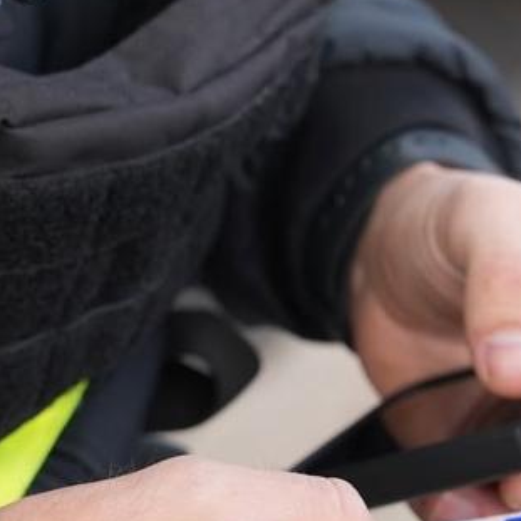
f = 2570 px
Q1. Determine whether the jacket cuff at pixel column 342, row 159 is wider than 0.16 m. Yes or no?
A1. no

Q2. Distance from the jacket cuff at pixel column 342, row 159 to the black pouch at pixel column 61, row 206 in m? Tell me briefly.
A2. Estimated: 0.182 m.

